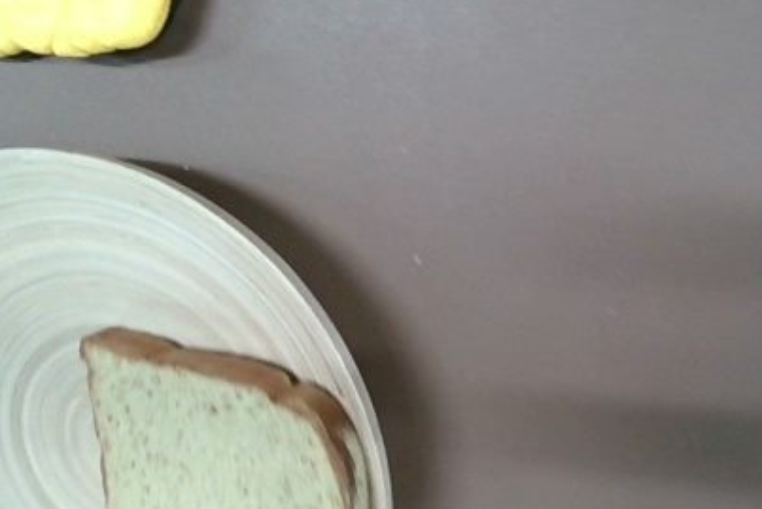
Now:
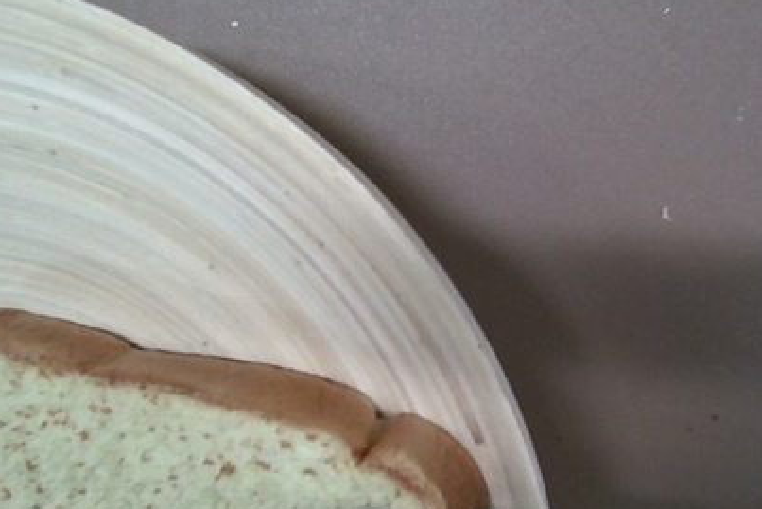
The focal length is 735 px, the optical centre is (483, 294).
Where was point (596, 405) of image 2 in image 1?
[393, 367]
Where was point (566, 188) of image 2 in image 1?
[361, 248]
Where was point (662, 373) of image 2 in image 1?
[426, 348]
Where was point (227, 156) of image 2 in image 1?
[173, 249]
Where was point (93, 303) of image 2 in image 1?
[122, 322]
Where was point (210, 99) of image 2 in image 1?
[162, 223]
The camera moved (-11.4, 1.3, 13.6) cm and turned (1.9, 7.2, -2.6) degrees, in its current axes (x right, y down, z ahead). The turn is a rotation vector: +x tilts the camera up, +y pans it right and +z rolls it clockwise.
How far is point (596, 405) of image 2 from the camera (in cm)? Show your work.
In image 1: (393, 367)
Lens distortion: small
Corrected for the turn = (393, 367) rotated by (-1.9, -7.2, 2.6) degrees = (293, 387)
Disparity in x = 293 - 596 = -303 px
Pixels from centre = 293 - 483 = -190 px
Depth = (focal length * move right - pixels from centre * move ahead) / disparity = (735 * (-11.4) - (-190) * 13.6) / (-303) = (-8379 - (-2584)) / (-303) = -5795 / (-303) = 19.1 cm
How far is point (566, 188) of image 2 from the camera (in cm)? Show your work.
In image 1: (361, 248)
Lens distortion: small
Corrected for the turn = (361, 248) rotated by (-1.9, -7.2, 2.6) degrees = (266, 264)
Disparity in x = 266 - 566 = -300 px
Pixels from centre = 266 - 483 = -217 px
Depth = (focal length * move right - pixels from centre * move ahead) / disparity = (735 * (-11.4) - (-217) * 13.6) / (-300) = (-8379 - (-2951.2)) / (-300) = -5427.8 / (-300) = 18.1 cm
